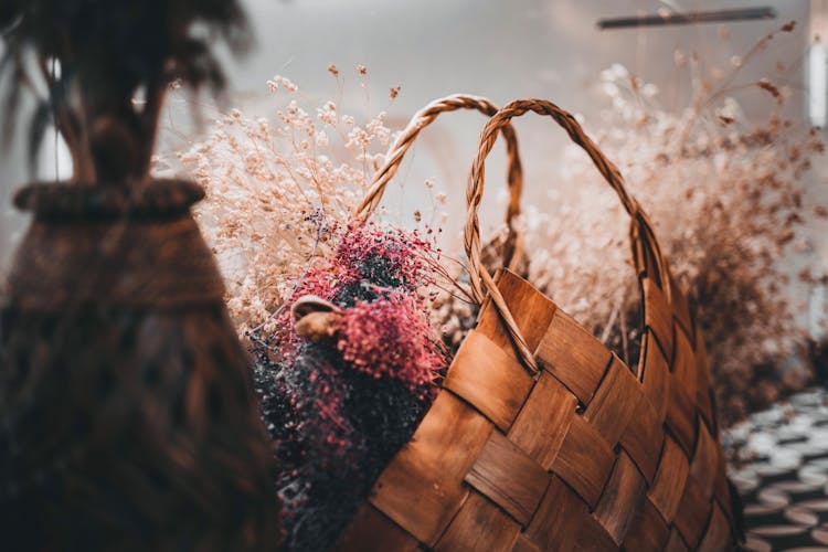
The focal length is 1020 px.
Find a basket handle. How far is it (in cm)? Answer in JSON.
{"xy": [477, 192], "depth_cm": 76.2}
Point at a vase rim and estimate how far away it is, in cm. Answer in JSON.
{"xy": [107, 199], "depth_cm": 52.8}
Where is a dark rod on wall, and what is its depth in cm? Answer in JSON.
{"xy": [688, 19], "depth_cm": 173.6}
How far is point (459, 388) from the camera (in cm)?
69.8
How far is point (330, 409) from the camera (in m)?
0.665
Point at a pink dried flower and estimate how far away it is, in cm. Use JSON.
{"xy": [391, 341], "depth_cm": 67.6}
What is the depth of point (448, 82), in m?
1.510
